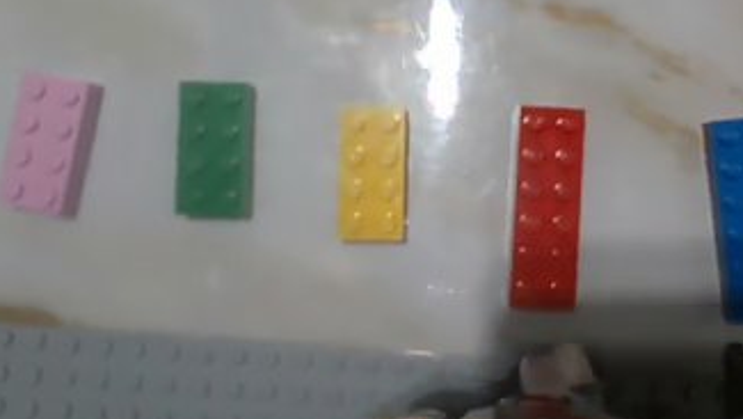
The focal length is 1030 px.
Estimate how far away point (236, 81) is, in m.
0.256
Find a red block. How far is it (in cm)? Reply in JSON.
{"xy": [552, 124], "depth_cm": 25.1}
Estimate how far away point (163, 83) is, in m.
0.256
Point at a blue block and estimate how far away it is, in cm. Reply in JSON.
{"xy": [741, 143], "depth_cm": 24.9}
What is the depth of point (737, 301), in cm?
24.7
